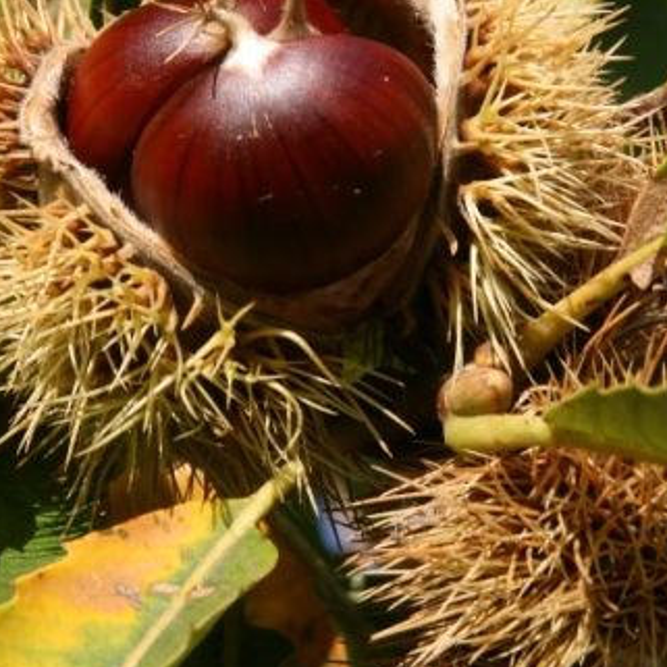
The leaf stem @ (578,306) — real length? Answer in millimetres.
17

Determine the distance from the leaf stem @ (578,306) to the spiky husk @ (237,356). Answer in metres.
0.032

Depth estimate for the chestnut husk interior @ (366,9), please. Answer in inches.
9.5

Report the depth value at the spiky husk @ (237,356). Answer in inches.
8.8

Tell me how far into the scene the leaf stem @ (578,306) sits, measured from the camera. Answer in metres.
0.224

